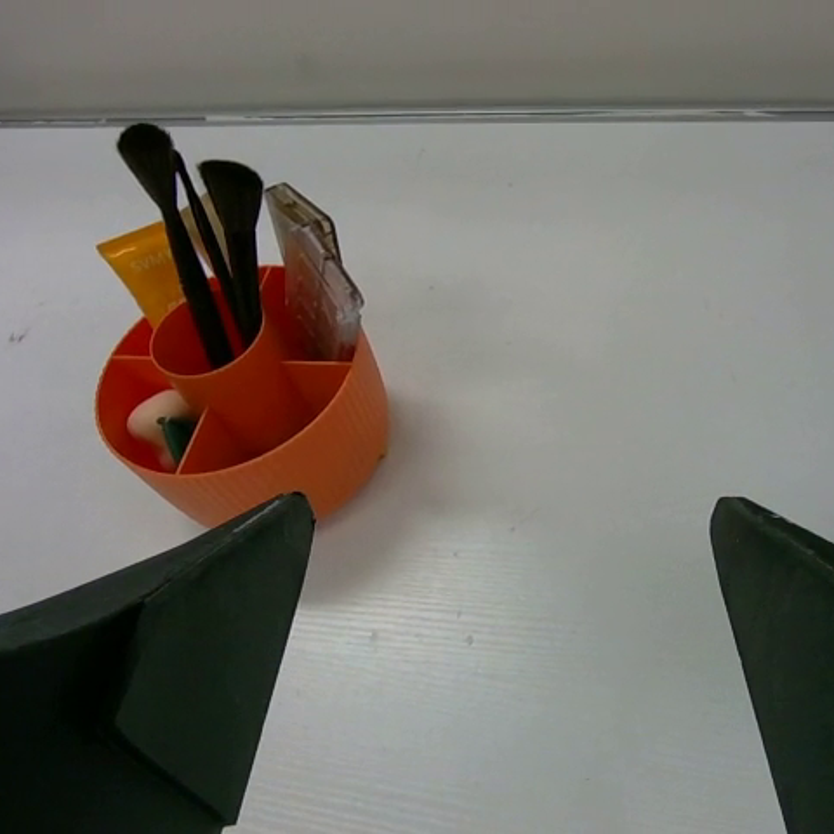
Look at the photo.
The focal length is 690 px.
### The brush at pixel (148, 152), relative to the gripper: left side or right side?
left

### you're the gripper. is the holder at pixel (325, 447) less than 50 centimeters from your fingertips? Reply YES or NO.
YES

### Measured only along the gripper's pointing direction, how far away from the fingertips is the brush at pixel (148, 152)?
21.9 centimeters

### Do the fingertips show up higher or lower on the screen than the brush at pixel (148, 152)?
lower

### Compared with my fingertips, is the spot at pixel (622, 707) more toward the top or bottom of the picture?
bottom

